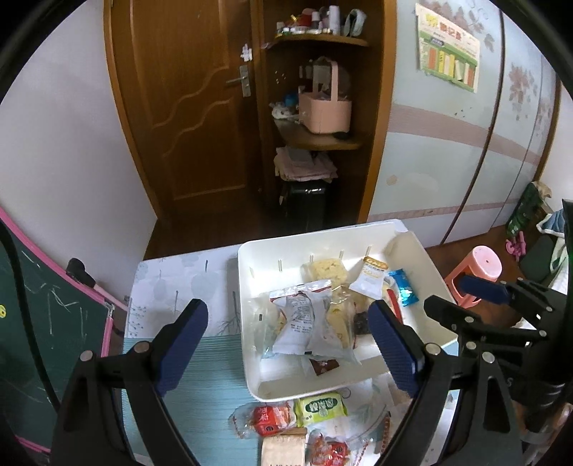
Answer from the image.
The picture puts pixel x=448, y=165 at a depth of 31 in.
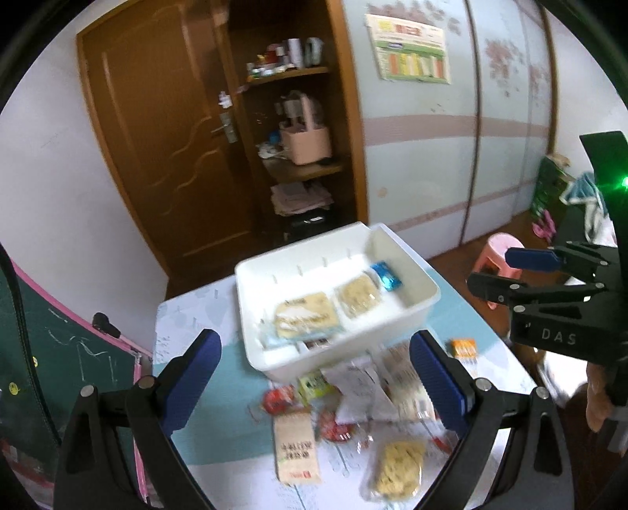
The picture puts pixel x=243, y=204 at a depth of 57 in.
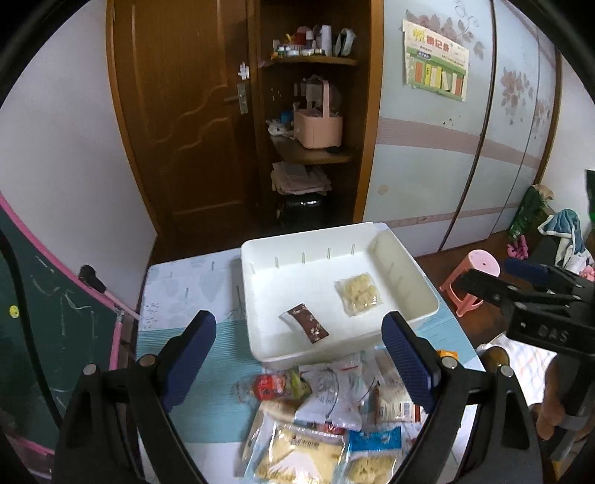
The picture puts pixel x=315, y=204 at a depth of 47 in.
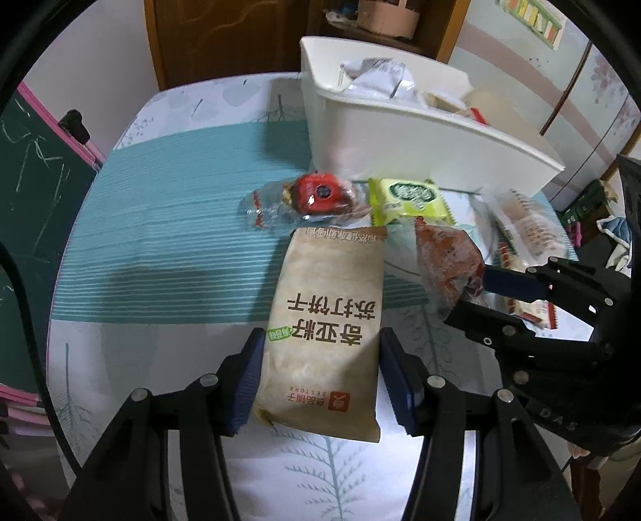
The picture puts pixel x=502, y=111 at a depth of 9 in.
